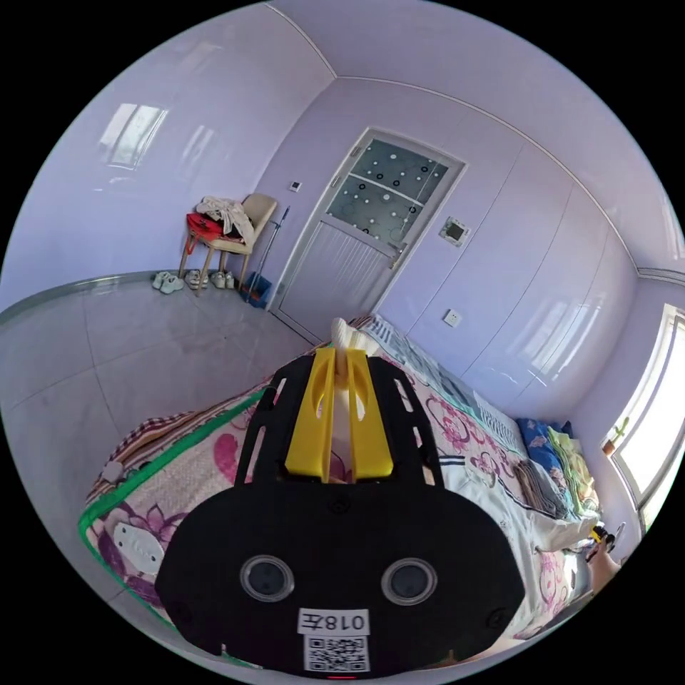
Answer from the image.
### Distance from camera to the point at (512, 425): does it exceed 3000 millimeters?
No.

### Please estimate how far the point at (320, 268) lies from the point at (472, 242). In mm, please. Tell me briefly.
Looks like 1212 millimeters.

### The point at (272, 473) and the point at (427, 242): which is further from the camera? Tell me briefly.
I'd go with the point at (427, 242).

### Judging from the image, how far is the point at (427, 242) from the point at (319, 184), in mm? Tell me briefly.
Estimated: 1027 millimeters.

